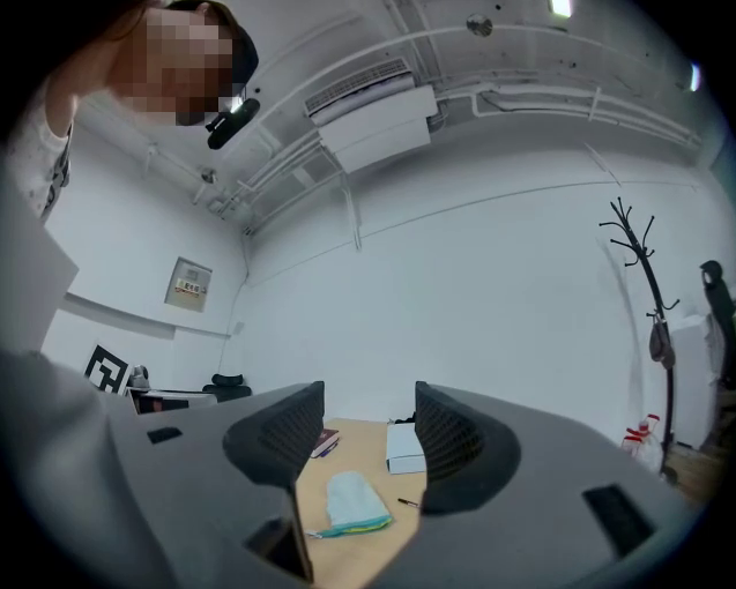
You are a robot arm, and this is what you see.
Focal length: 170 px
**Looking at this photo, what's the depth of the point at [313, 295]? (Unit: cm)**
146.0 cm

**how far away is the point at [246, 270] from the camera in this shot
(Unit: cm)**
214.6 cm

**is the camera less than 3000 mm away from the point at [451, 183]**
yes

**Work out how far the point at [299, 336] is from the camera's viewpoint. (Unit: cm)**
140.1 cm

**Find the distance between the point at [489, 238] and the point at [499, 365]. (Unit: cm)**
77.6 cm

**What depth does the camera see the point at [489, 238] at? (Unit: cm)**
97.4 cm

